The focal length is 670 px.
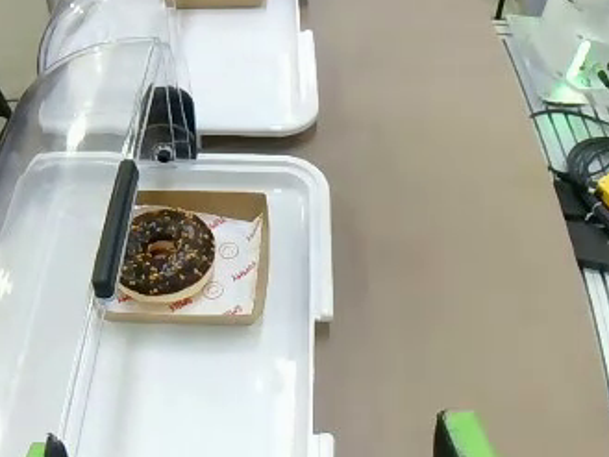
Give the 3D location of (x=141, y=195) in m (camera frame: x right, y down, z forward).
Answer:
(-0.148, -0.031, 0.602)

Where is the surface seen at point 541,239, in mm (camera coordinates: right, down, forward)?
(235, 10, 638)

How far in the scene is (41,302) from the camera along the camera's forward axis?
0.354 meters

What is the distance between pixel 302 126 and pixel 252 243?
0.491 feet

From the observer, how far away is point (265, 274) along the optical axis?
56.8 centimetres

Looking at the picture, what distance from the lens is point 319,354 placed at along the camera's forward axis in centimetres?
54.2

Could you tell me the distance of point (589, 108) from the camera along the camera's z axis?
3.240ft

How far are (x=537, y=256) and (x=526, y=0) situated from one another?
1.839 meters

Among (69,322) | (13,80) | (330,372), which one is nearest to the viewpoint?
(69,322)

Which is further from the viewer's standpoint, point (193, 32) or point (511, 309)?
point (193, 32)

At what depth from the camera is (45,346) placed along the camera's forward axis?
336 mm

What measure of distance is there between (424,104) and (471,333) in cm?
29.4

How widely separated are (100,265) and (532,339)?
390mm

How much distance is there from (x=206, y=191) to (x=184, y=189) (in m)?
0.021

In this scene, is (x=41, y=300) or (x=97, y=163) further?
(x=97, y=163)

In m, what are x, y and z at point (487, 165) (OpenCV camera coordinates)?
(0.196, -0.066, 0.696)

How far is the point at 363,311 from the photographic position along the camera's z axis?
571 mm

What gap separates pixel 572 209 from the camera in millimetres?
845

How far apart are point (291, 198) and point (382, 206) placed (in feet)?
0.295

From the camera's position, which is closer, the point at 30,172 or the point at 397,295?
the point at 30,172

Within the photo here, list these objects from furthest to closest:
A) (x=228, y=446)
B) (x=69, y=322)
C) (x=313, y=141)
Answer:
1. (x=313, y=141)
2. (x=228, y=446)
3. (x=69, y=322)

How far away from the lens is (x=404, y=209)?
25.50 inches

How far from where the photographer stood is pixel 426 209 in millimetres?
650
